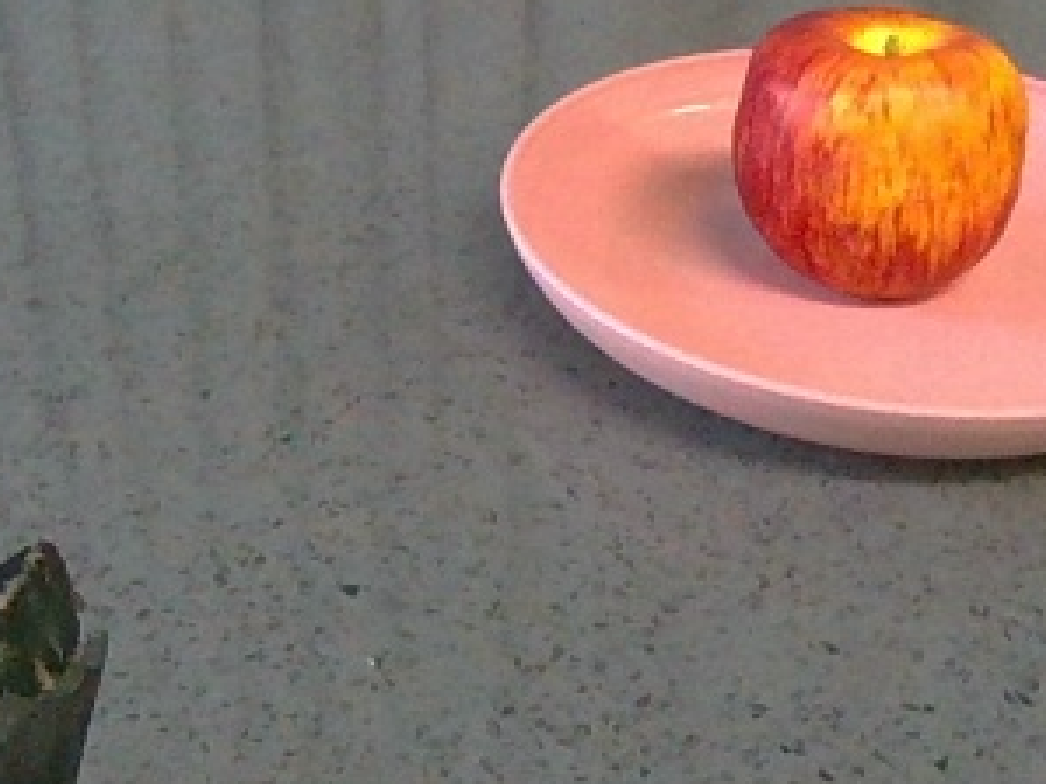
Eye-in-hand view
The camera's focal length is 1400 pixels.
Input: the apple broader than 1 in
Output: Yes
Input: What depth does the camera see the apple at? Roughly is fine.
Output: 13 in
